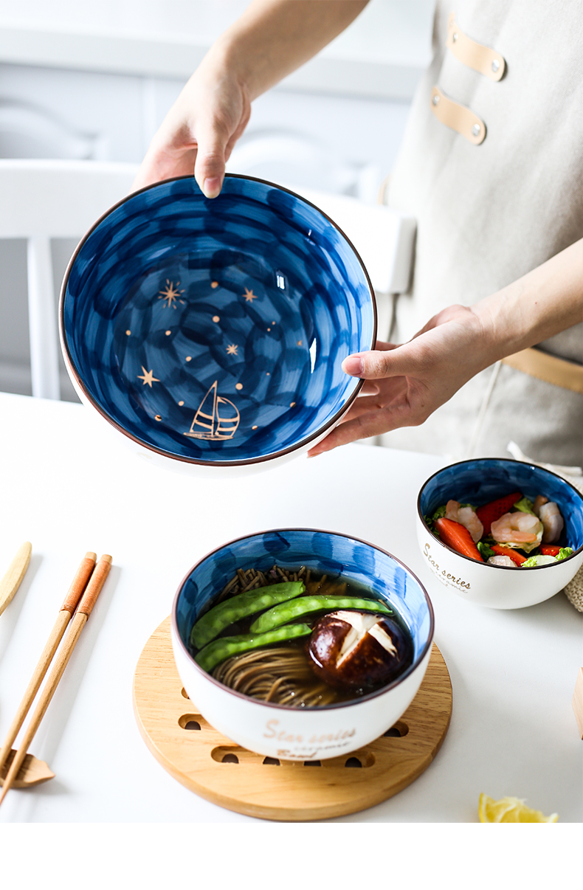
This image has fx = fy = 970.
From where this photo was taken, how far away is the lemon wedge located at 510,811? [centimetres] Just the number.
53.4

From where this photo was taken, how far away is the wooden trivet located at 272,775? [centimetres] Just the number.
54.3

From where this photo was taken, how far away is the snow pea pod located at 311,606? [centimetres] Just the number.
58.7

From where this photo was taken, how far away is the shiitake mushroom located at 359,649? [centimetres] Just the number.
54.2

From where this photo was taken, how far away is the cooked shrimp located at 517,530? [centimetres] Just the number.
69.0

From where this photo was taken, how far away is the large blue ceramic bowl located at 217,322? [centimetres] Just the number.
76.0

